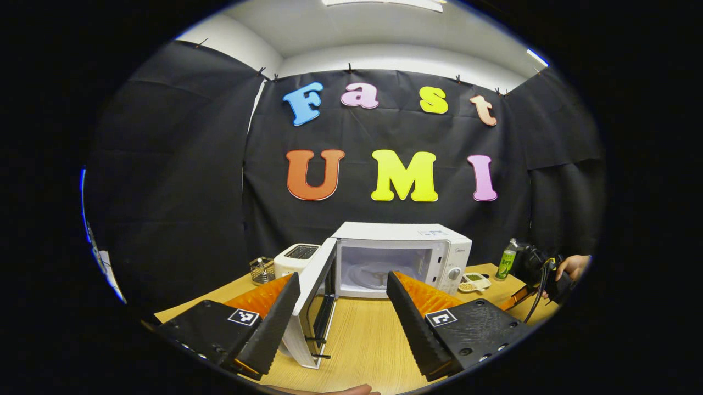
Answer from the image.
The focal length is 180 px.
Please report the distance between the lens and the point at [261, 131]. 86.1cm
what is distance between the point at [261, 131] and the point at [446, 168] 104.9cm
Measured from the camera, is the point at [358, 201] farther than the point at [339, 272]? yes
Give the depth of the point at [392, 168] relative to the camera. 82.3cm
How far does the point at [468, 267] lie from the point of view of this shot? 63.0cm
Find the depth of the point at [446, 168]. 78.6cm
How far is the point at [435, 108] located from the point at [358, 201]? 76.2cm
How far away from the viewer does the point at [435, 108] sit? 79.8cm
